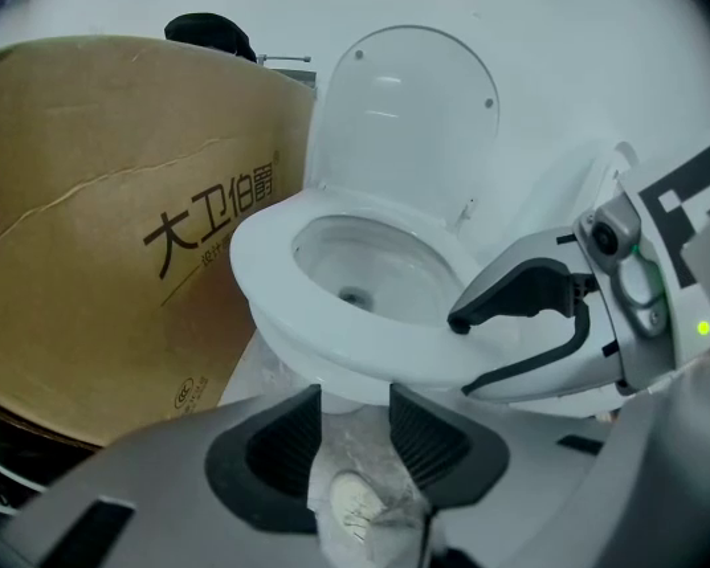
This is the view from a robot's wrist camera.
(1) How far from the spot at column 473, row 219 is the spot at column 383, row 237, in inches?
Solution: Around 18.6 in.
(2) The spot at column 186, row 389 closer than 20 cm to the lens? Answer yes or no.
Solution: No.
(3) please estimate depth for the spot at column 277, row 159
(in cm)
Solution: Around 42.4 cm.
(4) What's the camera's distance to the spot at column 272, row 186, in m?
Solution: Around 0.443 m.
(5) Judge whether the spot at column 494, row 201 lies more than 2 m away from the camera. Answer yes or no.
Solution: No.
